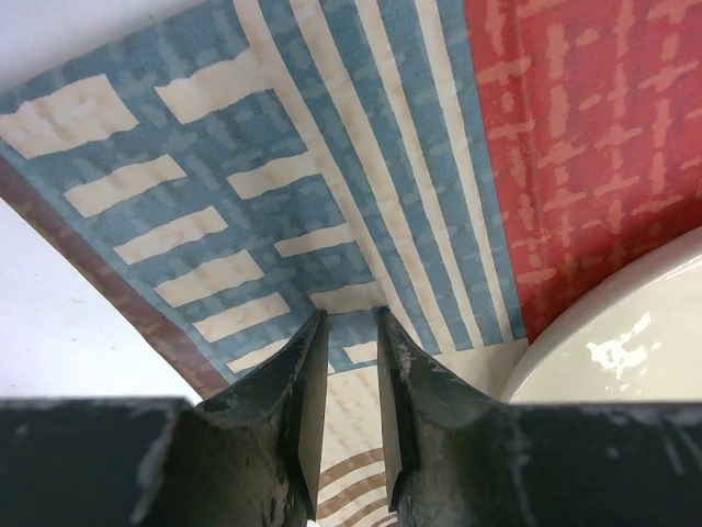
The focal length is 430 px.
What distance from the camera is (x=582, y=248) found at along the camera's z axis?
0.410ft

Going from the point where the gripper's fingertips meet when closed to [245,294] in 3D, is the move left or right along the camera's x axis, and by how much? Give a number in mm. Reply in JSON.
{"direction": "left", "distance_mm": 34}

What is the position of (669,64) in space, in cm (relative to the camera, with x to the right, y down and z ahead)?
(6.8, -4.3, 9.2)

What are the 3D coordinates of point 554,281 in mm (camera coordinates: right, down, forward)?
(62, 6, 133)

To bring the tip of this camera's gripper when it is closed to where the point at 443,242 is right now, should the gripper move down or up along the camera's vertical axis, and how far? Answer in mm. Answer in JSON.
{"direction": "up", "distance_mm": 25}

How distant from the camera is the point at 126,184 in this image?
111mm

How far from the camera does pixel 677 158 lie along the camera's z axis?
0.106 m

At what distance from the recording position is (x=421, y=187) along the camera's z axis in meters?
0.113

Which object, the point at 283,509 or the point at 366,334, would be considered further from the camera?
the point at 366,334

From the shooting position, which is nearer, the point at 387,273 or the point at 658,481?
the point at 658,481

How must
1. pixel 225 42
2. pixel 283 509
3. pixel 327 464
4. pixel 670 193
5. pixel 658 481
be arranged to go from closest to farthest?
pixel 658 481 < pixel 283 509 < pixel 225 42 < pixel 670 193 < pixel 327 464

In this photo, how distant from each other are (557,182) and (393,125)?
4.7 cm

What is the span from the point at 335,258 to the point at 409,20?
0.219ft

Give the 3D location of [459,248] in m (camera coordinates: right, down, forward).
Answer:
(0.030, -0.004, 0.126)

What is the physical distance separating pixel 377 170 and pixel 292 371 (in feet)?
0.177

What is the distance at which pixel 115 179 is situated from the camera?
0.110 metres

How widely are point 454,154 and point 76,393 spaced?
188mm

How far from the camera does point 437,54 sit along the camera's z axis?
9.1 cm

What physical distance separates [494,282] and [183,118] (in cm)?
9.9

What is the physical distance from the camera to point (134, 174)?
109mm

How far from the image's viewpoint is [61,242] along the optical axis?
12.0 cm

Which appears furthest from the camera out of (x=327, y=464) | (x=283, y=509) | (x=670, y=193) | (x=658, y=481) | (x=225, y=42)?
(x=327, y=464)

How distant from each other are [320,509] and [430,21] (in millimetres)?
242

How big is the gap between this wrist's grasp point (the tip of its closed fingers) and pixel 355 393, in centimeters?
4.2

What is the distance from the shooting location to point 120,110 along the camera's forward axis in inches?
3.83

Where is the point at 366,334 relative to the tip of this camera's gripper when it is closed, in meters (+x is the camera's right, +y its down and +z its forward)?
(0.006, 0.006, 0.002)

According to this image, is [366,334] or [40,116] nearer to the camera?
[40,116]
